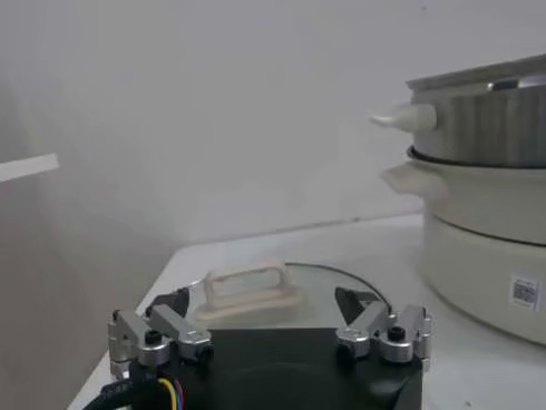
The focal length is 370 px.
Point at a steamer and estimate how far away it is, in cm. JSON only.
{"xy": [508, 224], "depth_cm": 27.7}
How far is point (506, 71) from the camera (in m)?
0.25
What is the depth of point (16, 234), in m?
0.71
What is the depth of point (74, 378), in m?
0.80
